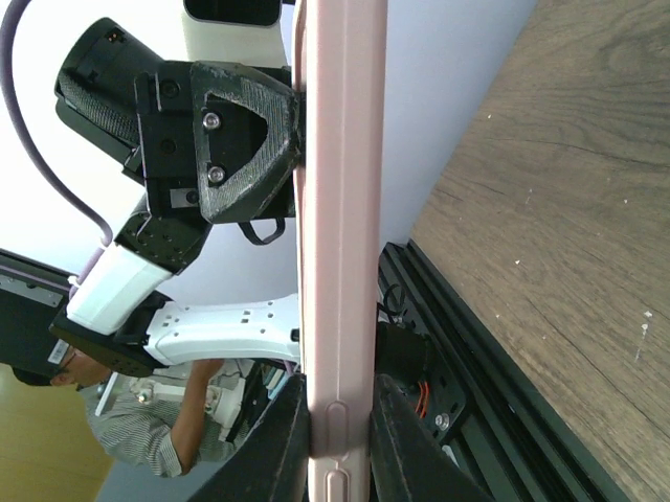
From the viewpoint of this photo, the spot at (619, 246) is 29 cm away.
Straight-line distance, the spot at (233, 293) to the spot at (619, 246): 61 cm.
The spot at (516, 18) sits 62 cm from the camera.
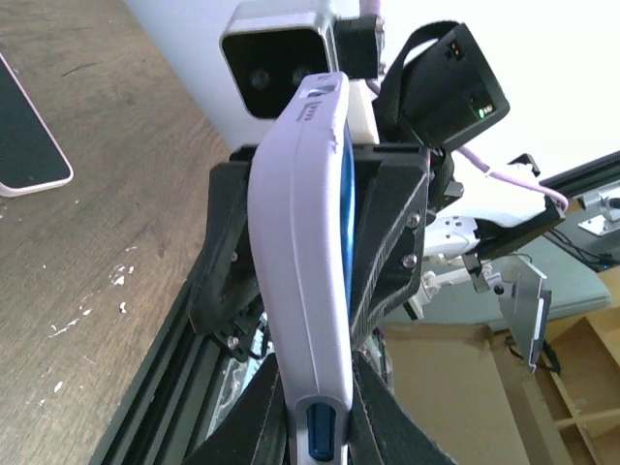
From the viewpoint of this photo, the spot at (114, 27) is 53 cm away.
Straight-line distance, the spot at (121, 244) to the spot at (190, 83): 40 cm.
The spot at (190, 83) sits 68 cm from the camera.
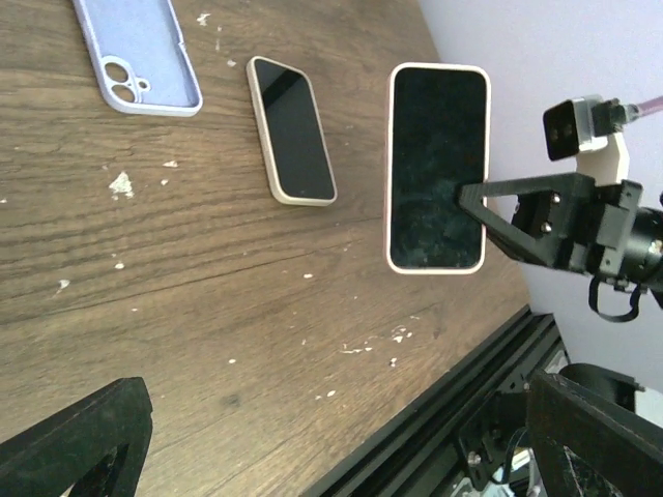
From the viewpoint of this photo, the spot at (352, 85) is 51 cm away.
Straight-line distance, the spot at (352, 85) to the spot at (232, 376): 38 cm.
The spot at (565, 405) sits 8 cm from the camera.
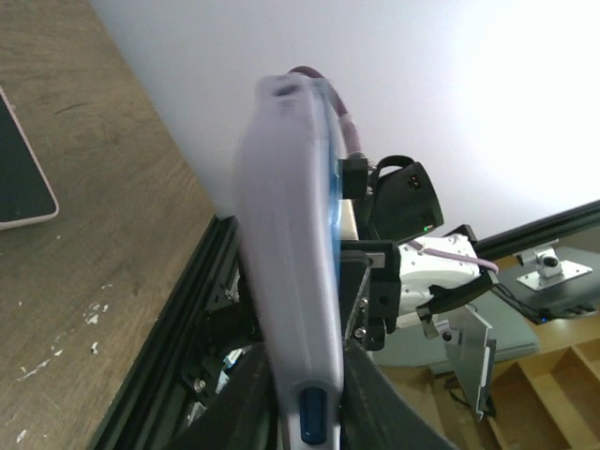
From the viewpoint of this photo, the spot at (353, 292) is 19 cm away.
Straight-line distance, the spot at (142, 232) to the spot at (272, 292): 46 cm.
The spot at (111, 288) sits 39 cm from the camera.
